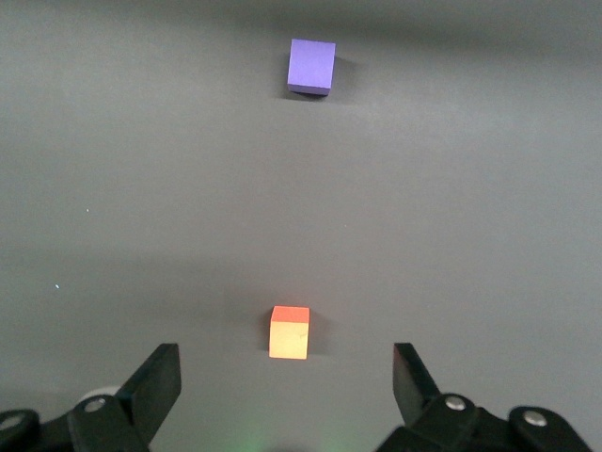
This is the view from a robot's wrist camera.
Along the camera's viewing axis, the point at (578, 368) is 64 cm out.
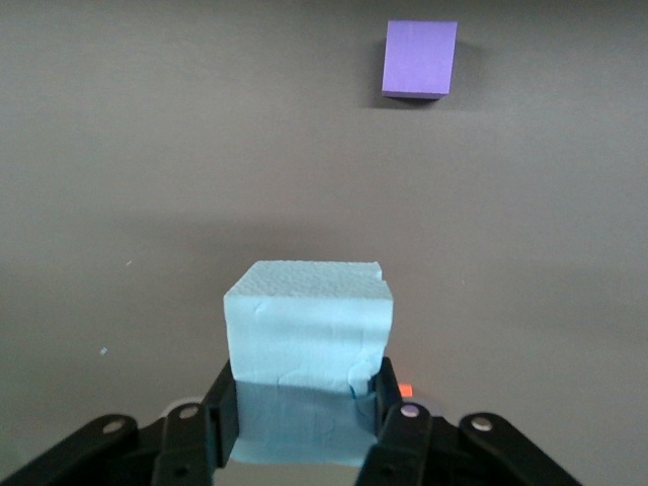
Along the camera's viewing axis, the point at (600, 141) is 40 cm out.
